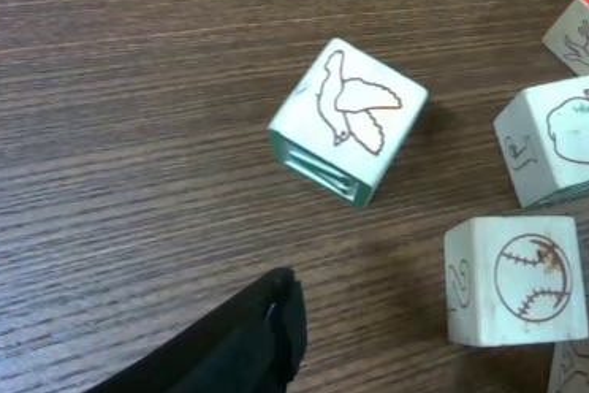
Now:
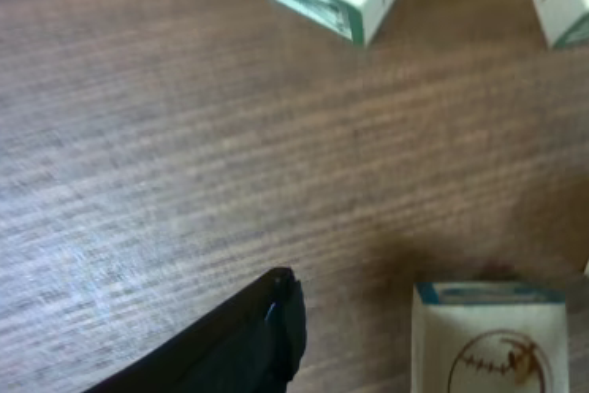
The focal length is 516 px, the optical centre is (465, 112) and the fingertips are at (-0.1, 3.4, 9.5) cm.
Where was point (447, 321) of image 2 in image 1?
out of view
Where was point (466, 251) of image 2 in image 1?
out of view
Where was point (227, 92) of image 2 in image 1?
[233, 248]
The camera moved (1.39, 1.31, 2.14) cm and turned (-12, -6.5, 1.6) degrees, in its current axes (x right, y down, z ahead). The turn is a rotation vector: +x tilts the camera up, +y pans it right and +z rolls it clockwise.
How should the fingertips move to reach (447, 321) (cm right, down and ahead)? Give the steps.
Same point in image 1: out of view, so can't triangulate
Depth by eye ≈ 9.6 cm
Right of the camera = (x - centre x) · depth / focal length = (447 - 465) · 9.6 / 516 = -0.3 cm
Down from the camera = (y - centre y) · depth / focal length = (321 - 112) · 9.6 / 516 = 3.9 cm
From the fingertips = (right, down, depth) - fingertips = (-0.3, 3.9, 9.6) - (-0.1, 3.4, 9.5) = (-0.2, 0.5, 0.1) cm
Would the fingertips close on that exact spot? yes
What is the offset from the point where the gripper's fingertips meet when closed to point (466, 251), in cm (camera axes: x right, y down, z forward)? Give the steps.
Same point in image 1: out of view, so can't triangulate
Depth by eye ≈ 13.1 cm
Right of the camera = (x - centre x) · depth / focal length = (466 - 465) · 13.1 / 516 = 0.0 cm
Down from the camera = (y - centre y) · depth / focal length = (251 - 112) · 13.1 / 516 = 3.5 cm
From the fingertips = (right, down, depth) - fingertips = (0.0, 3.5, 13.1) - (-0.1, 3.4, 9.5) = (0.1, 0.1, 3.6) cm
Would the fingertips close on that exact spot? no
